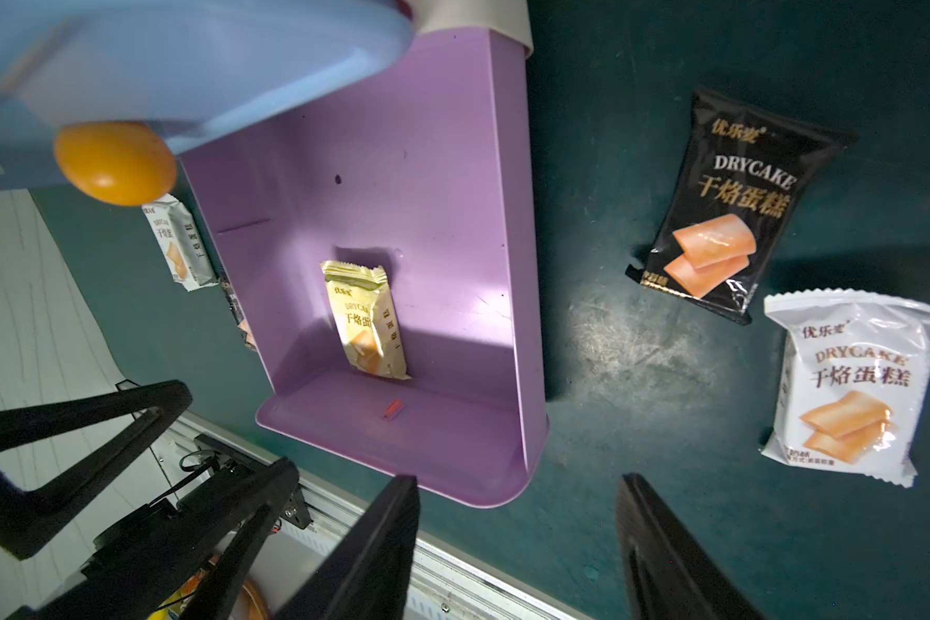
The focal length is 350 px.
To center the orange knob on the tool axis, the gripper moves 11.1 cm to the left and 7.6 cm up.
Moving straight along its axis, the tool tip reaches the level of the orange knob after 4.1 cm.
